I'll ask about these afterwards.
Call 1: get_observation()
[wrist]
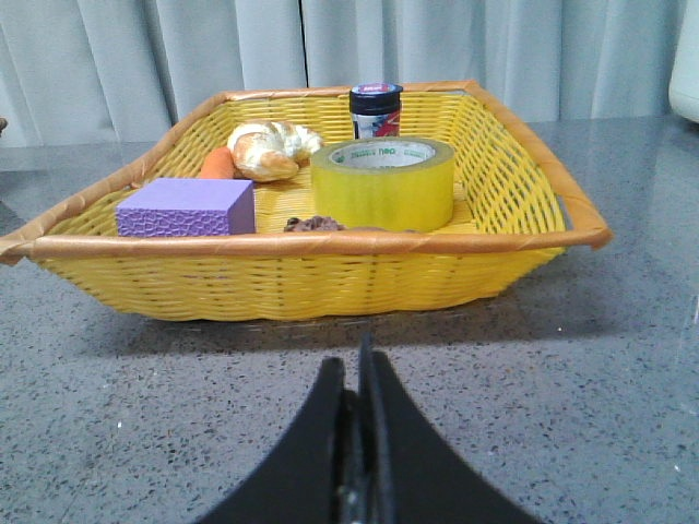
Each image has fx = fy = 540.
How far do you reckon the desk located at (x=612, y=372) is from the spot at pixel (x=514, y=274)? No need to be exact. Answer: Approximately 62 millimetres.
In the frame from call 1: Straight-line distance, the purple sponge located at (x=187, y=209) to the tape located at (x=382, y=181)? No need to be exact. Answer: 140 millimetres
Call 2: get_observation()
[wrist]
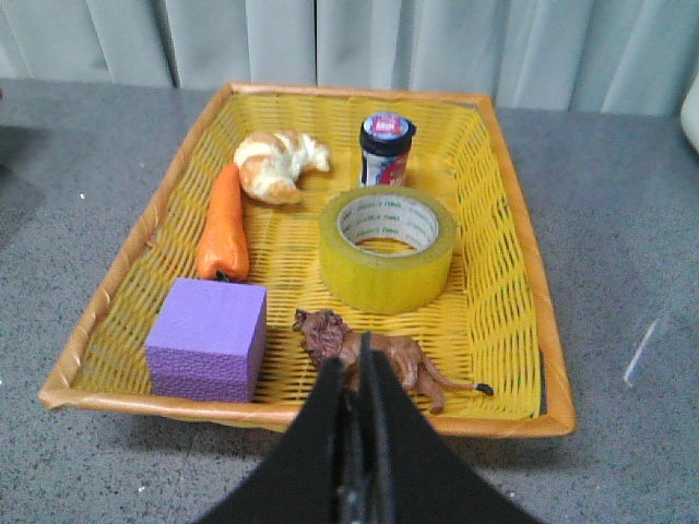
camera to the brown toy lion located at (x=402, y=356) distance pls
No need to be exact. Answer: That's 350 millimetres.
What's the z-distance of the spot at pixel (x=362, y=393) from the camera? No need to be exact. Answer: The depth is 97 millimetres.
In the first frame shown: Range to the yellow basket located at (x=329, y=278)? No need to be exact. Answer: I'd estimate 265 millimetres.
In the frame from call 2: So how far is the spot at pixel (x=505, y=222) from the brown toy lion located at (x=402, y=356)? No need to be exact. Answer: It's about 148 millimetres.
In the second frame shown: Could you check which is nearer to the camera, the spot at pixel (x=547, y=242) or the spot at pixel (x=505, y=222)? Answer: It looks like the spot at pixel (x=505, y=222) is nearer.
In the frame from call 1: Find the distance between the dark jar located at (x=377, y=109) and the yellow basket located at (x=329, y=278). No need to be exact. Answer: The distance is about 257 millimetres.
